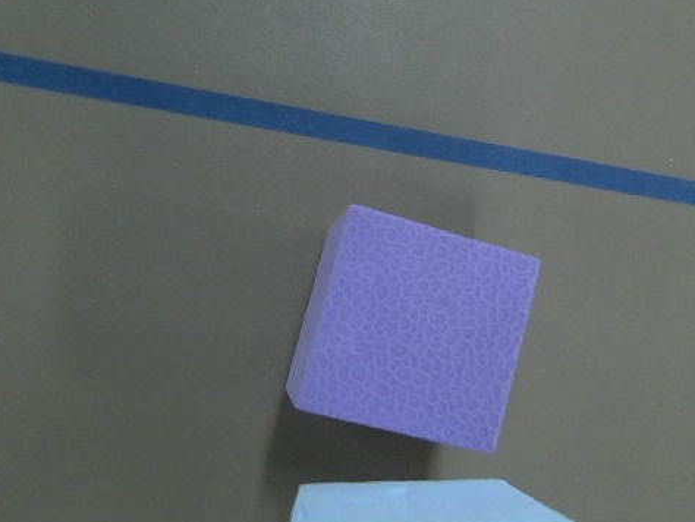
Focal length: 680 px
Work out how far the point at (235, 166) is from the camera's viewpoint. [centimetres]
25.0 centimeters
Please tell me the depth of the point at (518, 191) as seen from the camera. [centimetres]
26.5 centimeters
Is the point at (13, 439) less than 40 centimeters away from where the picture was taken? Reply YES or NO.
YES
